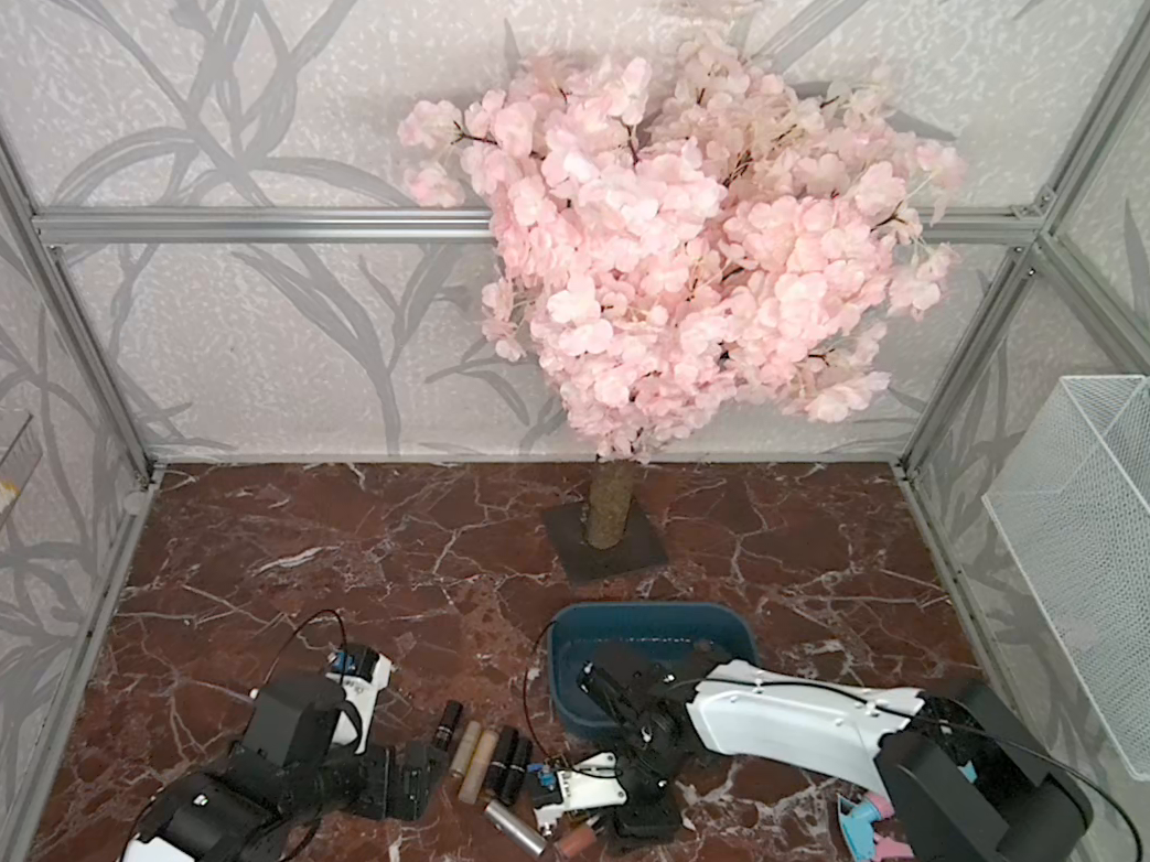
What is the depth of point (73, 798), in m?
0.904
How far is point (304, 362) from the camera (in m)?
1.148
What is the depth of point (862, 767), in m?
0.526
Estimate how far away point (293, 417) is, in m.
1.222
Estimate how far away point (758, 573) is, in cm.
110.2
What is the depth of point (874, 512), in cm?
118.0
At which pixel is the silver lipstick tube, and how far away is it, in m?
(518, 830), 0.864 m
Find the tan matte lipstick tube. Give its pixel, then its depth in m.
(474, 777), 0.906 m
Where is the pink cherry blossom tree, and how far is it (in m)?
(695, 227), 0.618 m
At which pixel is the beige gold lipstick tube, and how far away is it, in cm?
(463, 752), 92.3 cm
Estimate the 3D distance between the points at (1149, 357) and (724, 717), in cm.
59.9
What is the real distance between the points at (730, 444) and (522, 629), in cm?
48.0
